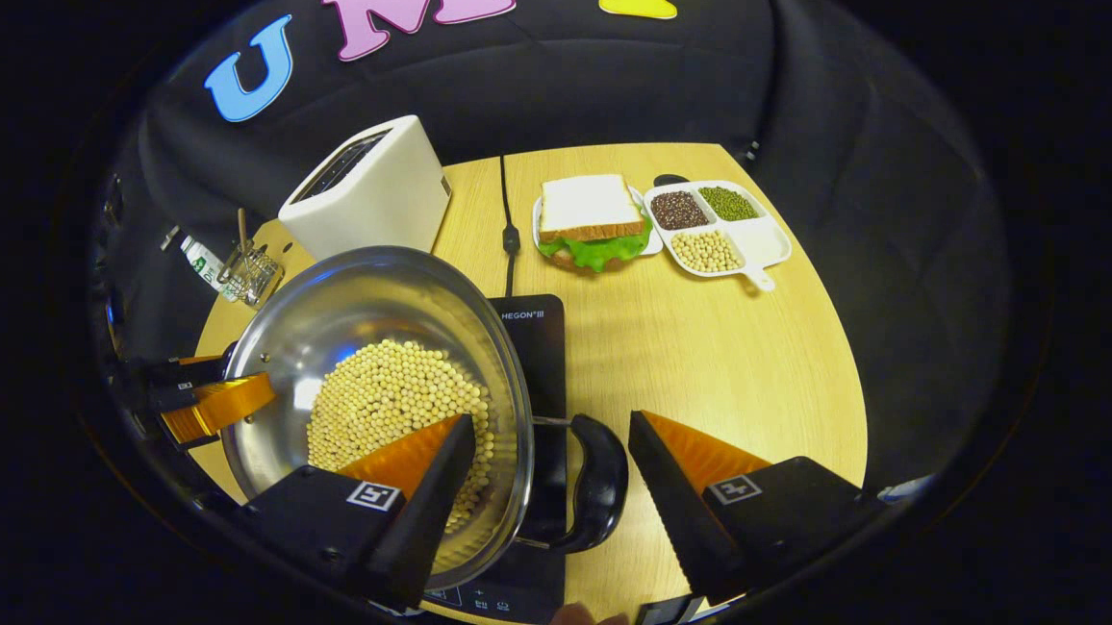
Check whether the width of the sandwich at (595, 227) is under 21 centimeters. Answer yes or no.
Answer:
Yes
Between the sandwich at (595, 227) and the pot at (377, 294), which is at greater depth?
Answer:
The sandwich
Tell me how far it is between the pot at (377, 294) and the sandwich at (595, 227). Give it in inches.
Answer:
~8.1 inches
